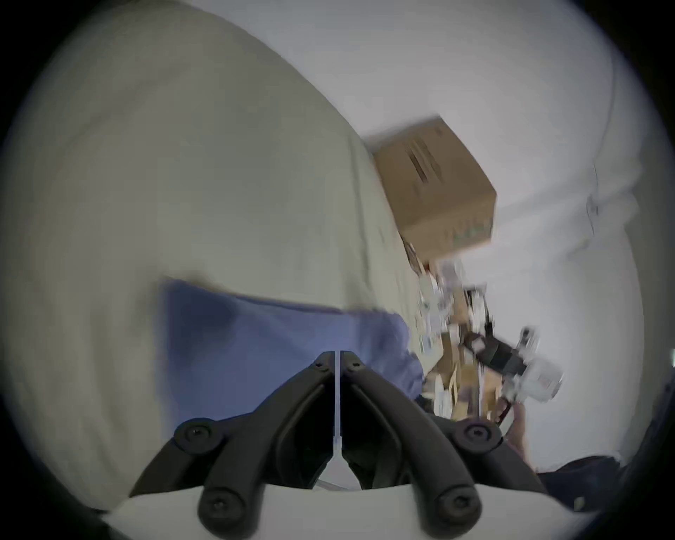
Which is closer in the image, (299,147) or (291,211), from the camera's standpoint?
(291,211)

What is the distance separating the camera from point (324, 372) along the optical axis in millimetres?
83

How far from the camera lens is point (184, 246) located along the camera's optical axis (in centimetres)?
13.3

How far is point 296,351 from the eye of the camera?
0.206 m

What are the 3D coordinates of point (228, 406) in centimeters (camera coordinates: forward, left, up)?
(12.8, 9.3, -11.5)

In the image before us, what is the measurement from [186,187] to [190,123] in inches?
3.91

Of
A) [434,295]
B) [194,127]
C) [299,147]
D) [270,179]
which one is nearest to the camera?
[194,127]

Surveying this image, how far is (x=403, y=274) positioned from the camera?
71.8cm

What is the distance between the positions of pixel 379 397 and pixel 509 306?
3376 millimetres

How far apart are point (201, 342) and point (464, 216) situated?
0.952 meters

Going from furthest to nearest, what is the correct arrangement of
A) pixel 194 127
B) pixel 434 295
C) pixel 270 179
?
pixel 434 295 > pixel 270 179 > pixel 194 127

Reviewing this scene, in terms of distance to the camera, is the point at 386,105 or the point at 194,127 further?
the point at 386,105

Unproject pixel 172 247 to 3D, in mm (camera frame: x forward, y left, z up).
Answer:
(123, 132, 19)

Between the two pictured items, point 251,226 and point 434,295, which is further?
point 434,295

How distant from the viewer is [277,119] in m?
0.304

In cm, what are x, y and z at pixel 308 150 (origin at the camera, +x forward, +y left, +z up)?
(37.4, 6.2, 25.7)

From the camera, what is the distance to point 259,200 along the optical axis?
0.725ft

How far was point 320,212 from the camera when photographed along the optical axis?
333mm

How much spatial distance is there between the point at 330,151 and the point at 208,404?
57.3cm

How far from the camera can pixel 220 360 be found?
0.136 metres

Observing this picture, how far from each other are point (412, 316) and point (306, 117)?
0.706 m

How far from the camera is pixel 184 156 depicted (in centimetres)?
14.1

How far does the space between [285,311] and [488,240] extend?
1.205m
